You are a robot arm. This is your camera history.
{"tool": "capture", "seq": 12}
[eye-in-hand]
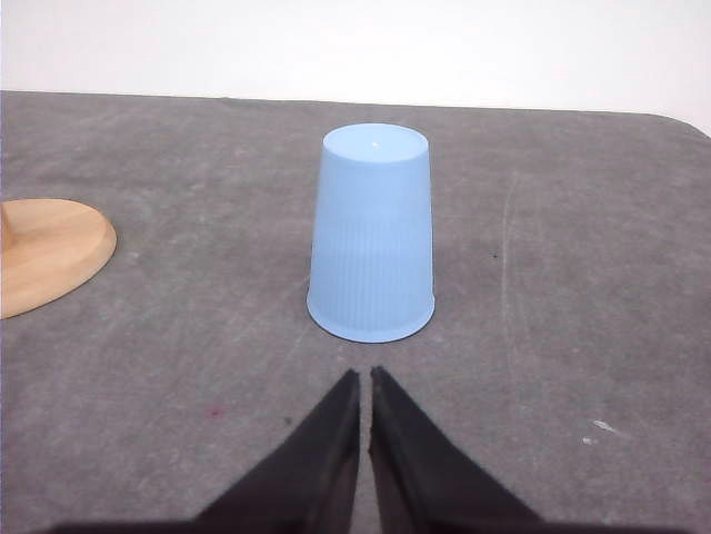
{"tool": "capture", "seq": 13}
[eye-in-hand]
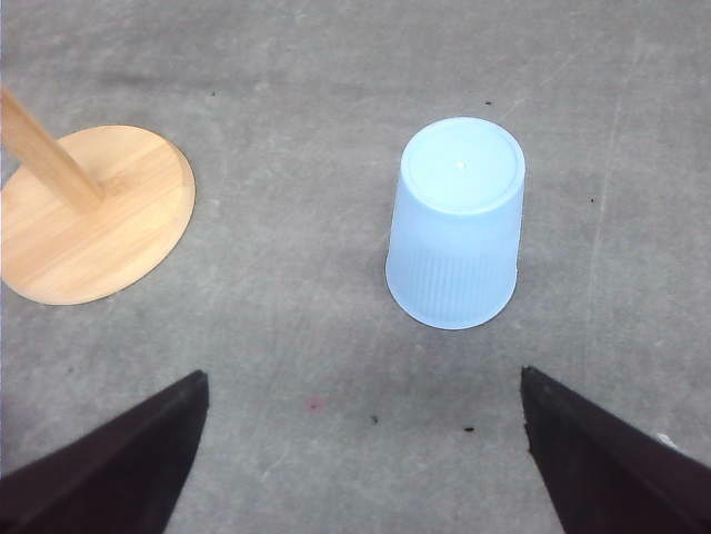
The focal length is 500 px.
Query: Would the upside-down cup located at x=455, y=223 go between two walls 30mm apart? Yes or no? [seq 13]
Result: no
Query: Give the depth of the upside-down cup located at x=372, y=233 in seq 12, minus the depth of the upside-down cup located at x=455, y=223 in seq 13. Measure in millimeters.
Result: 37mm
